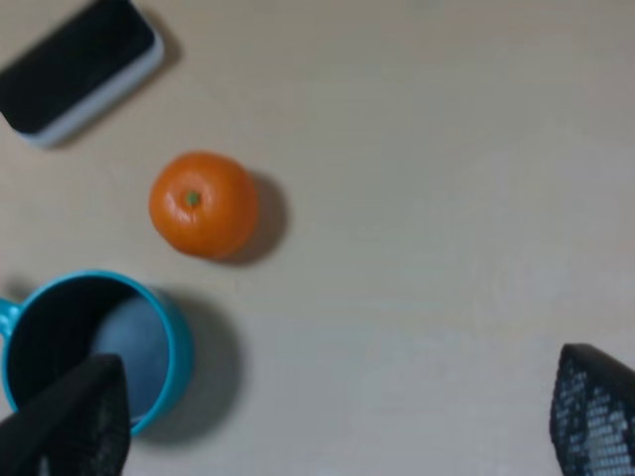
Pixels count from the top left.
1. Let's figure out how wide the orange fruit is. Answer in m.
0.075 m
2. What's the distance to the pot from the camera position in m?
0.456 m
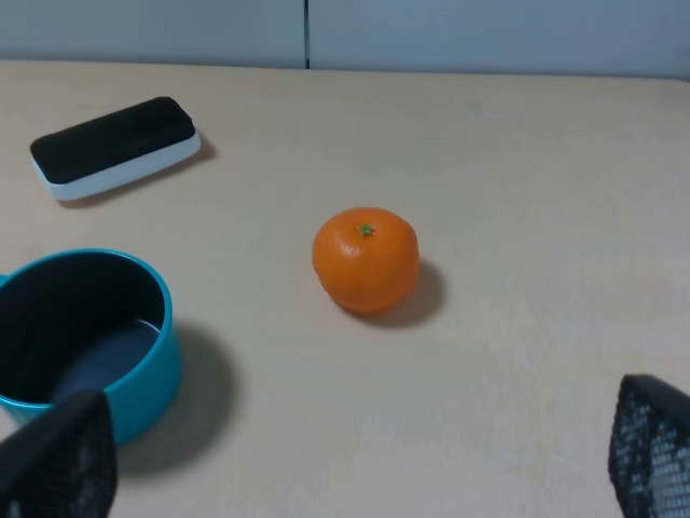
3. Let's figure out how wide the orange is. Answer in m.
0.074 m
4. What's the distance to the orange from the camera position in m?
0.433 m
